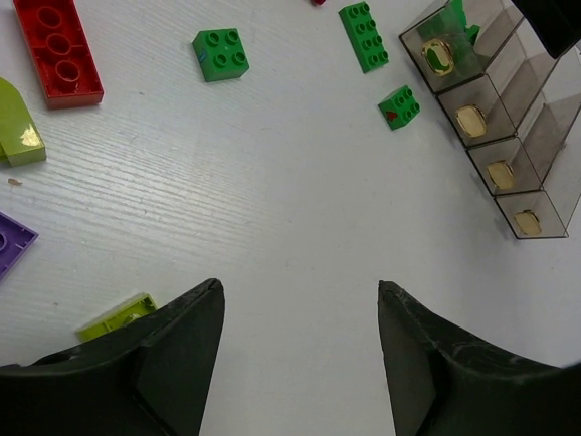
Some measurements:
Work out the camera-relative left/right, up/down and forward/back move that takes the green lego @ [219, 50] to the spot where the small green brick @ [398, 107] is.
A: left: 0.157 m / down: 0.007 m / forward: 0.104 m
B: right: 0.157 m / down: 0.007 m / forward: 0.104 m
B
Does the green lego @ [219, 50] measure wider than 0.07 m?
A: No
B: Yes
A
Is the small green brick @ [398, 107] thinner than 0.08 m in width?
A: No
B: Yes
B
